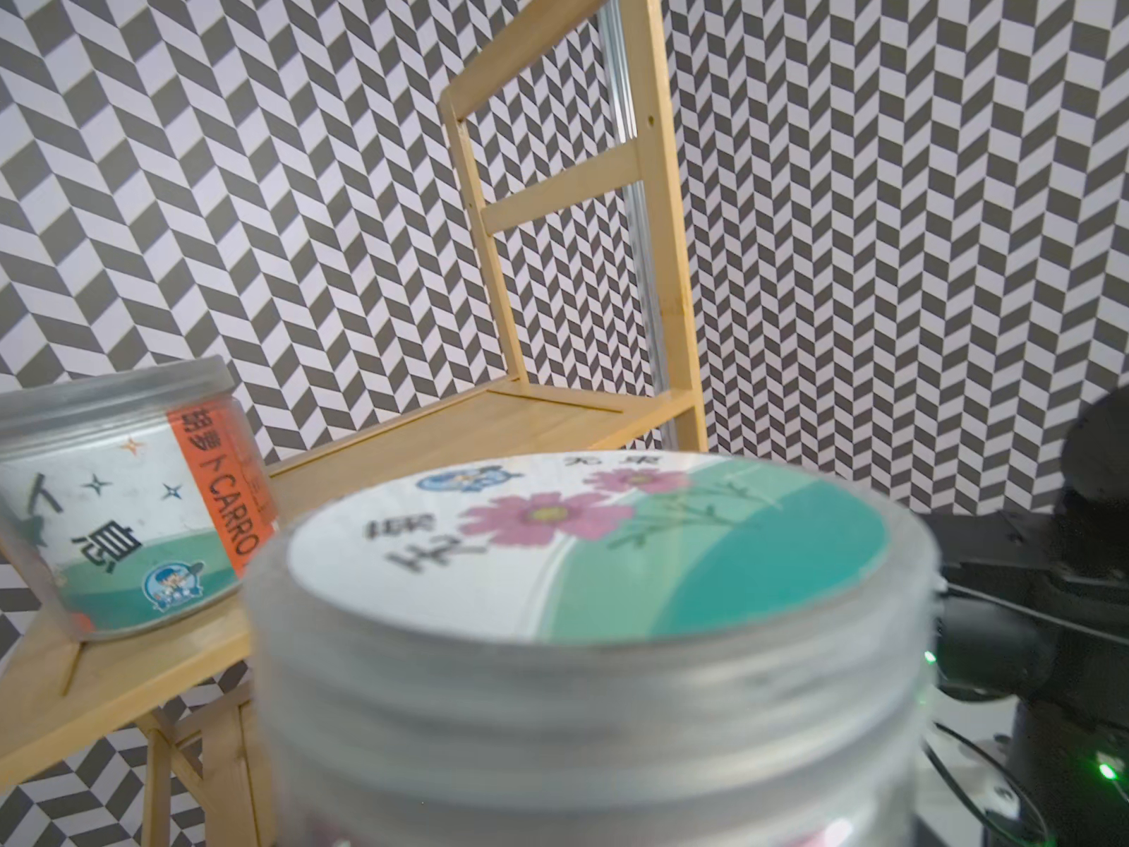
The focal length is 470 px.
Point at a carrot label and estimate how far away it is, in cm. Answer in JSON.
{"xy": [106, 498], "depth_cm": 15.9}
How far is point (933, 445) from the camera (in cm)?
71.0
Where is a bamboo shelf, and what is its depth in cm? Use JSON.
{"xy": [493, 420], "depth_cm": 34.8}
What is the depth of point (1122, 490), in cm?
17.3
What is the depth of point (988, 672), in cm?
20.8
